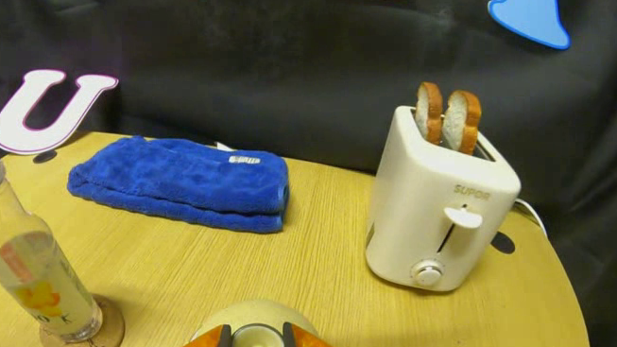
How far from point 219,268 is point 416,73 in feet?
1.460

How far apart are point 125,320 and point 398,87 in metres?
0.530

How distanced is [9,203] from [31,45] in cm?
75.9

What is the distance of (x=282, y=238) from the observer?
376mm

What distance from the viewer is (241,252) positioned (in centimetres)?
34.1

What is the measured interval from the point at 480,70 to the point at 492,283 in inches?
14.45

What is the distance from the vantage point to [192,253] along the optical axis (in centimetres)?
32.5

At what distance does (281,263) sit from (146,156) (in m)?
0.297

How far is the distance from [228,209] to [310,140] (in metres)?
0.247

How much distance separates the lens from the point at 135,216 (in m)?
0.365

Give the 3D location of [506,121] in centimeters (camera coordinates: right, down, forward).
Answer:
(34.4, -10.9, 43.5)

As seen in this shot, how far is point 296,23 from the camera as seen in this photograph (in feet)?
1.497

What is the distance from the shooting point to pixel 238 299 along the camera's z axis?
0.916ft

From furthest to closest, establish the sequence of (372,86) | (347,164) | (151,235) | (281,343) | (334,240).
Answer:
(347,164) > (372,86) > (334,240) > (151,235) > (281,343)

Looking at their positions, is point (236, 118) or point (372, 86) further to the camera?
point (236, 118)

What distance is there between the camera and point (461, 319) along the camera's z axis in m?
0.282

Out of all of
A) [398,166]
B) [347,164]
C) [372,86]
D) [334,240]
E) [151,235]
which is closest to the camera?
[398,166]

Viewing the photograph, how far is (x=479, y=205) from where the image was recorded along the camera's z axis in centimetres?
25.0

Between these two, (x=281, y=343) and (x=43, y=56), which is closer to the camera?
(x=281, y=343)

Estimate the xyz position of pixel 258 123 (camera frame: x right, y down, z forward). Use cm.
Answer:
(-9.3, -11.0, 56.8)

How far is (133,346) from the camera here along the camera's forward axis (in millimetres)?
199

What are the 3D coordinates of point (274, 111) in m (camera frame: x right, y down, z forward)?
(-0.060, -0.132, 0.550)
